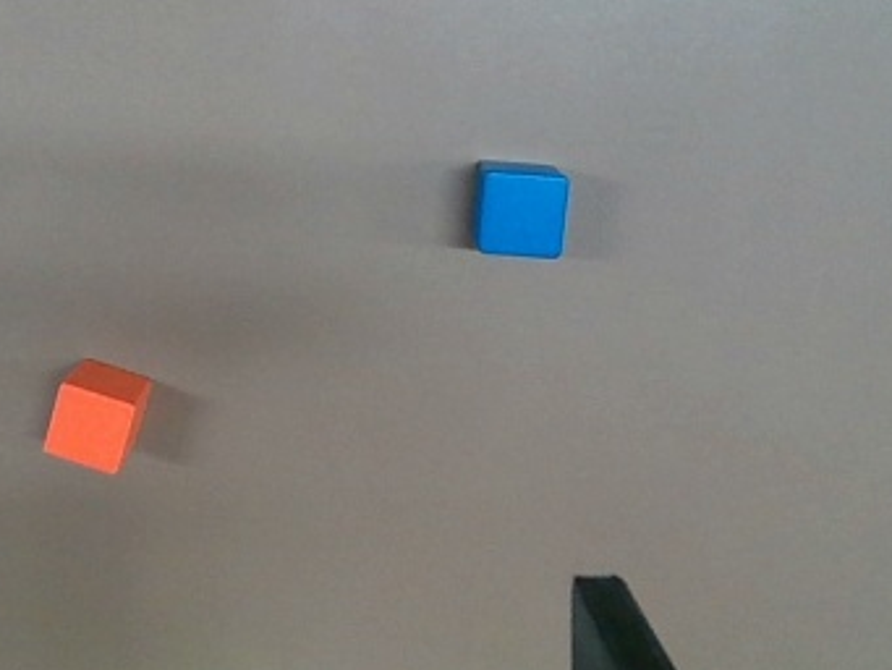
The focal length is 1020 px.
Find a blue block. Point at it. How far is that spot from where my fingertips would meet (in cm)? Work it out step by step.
Where the fingertips would meet: at (274, 595), depth ≈ 16.4 cm
Blue block: at (519, 197), depth ≈ 59.2 cm
Forward = object depth − fingertip depth = 59.2 − 16.4 = 42.8 cm
Right of the fingertips ≈ 11.5 cm
Down from the fingertips ≈ -7.7 cm
Distance = √(forward² + right² + down²) = √(42.8² + 11.5² + (-7.7)²) = 45.0 cm
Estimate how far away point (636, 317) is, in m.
0.652
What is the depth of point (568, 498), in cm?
67.8
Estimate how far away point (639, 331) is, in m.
0.653
